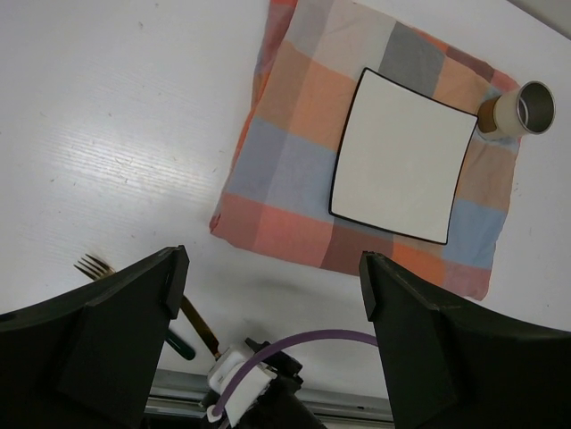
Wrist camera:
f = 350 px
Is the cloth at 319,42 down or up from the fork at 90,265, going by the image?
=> up
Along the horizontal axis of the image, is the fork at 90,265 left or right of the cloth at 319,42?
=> left
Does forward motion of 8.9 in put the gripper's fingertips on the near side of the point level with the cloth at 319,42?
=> yes
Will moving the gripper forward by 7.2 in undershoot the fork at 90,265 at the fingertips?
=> no
